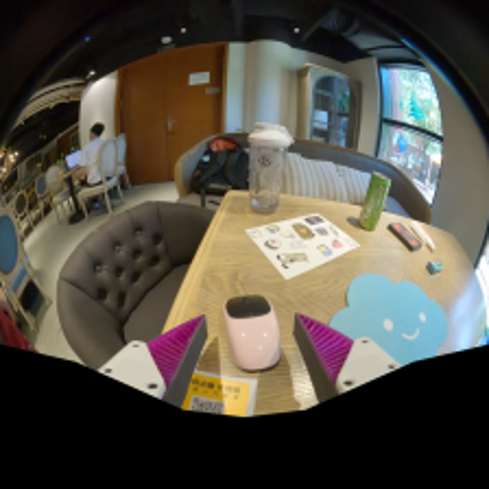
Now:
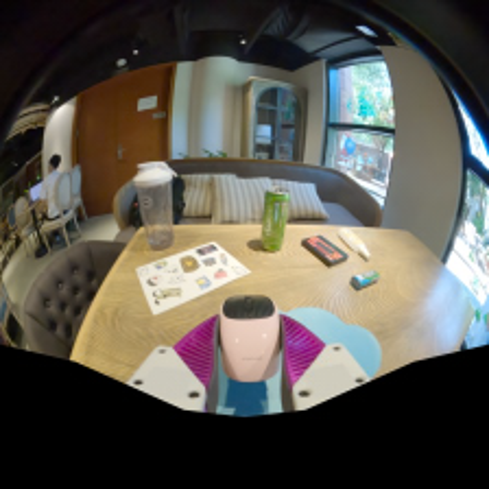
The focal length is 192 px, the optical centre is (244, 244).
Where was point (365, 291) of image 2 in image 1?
[435, 276]
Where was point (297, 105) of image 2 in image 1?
[352, 96]
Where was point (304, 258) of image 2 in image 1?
[393, 241]
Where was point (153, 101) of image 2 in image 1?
[206, 77]
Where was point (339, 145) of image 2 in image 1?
[392, 141]
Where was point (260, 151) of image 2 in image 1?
[317, 135]
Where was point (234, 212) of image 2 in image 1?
[304, 190]
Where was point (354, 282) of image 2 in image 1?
[430, 267]
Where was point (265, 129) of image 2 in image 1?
[322, 115]
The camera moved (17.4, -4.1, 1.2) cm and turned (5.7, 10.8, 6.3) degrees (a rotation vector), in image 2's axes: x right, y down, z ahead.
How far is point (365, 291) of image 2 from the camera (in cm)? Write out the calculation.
In image 1: (435, 276)
Lens distortion: too large to triangulate
Depth by eye ≈ 35.0 cm
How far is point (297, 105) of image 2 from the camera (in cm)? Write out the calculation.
In image 1: (352, 96)
Lens distortion: too large to triangulate
Depth by eye ≈ 220.7 cm
